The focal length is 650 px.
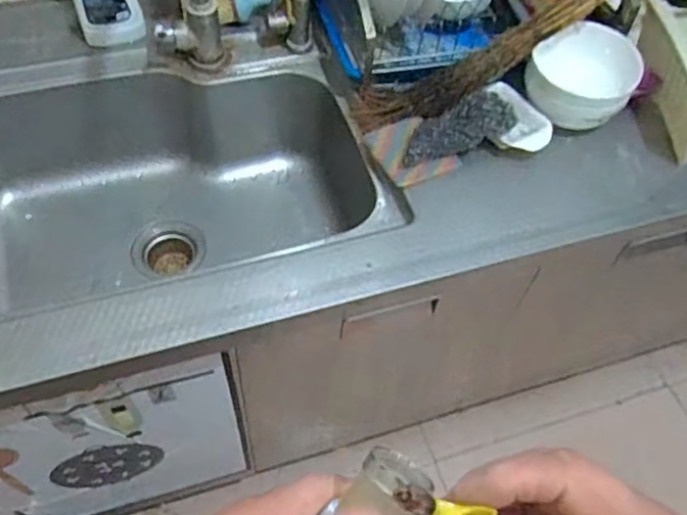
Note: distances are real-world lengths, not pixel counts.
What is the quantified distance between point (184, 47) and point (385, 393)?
0.640 m

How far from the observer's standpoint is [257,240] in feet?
3.388

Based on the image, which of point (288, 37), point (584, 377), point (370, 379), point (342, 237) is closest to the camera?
point (342, 237)

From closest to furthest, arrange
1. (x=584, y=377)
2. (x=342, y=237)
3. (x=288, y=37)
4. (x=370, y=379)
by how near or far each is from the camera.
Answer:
(x=342, y=237), (x=288, y=37), (x=370, y=379), (x=584, y=377)

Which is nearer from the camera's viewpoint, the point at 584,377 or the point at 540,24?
the point at 540,24

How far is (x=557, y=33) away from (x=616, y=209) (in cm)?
24.9

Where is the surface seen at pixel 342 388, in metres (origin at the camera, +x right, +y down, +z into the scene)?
(-0.001, 0.212, 1.041)

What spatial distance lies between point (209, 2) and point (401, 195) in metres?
0.371

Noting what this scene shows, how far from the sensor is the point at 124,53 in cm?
93.6

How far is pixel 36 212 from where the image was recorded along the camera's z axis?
101.2 cm

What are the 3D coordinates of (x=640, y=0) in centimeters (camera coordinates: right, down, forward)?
(42.4, -36.8, 92.8)

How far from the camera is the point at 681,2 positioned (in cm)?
105.6

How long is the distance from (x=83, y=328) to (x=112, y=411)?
0.185 metres

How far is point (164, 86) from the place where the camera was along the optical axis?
1.078 meters

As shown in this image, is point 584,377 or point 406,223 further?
point 584,377

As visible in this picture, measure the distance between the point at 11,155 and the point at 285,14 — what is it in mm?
468

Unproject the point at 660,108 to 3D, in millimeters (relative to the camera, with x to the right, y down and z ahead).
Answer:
(443, -208, 908)

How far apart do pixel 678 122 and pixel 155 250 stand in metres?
0.787

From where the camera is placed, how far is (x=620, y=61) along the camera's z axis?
0.847 m

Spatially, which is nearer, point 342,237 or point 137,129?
point 342,237

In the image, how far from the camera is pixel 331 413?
3.588 ft

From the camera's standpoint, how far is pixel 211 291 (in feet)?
2.344

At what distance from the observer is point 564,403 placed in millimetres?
1436
